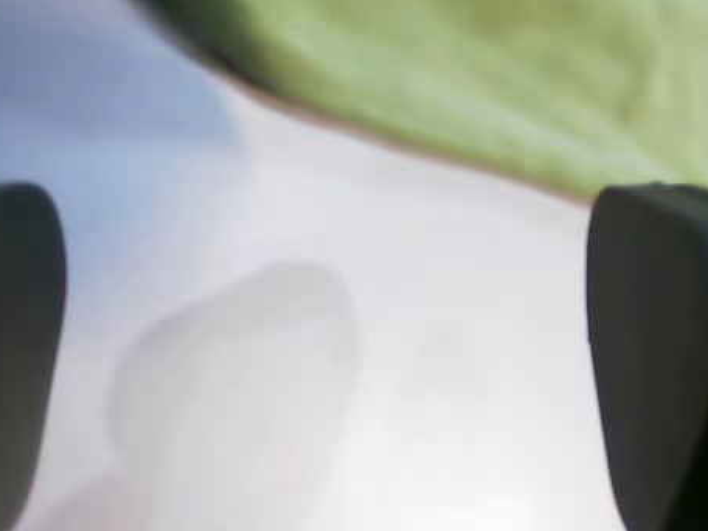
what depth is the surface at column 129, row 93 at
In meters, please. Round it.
0.13 m from the camera.
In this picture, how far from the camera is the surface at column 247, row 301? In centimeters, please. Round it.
Close to 14 cm.
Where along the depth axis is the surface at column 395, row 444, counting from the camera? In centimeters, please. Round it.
I'd estimate 15 cm.
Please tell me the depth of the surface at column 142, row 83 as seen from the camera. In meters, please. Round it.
0.13 m.
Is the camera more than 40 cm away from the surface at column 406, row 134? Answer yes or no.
No
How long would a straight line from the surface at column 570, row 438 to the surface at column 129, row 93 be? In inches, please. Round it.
Straight line: 4 in.
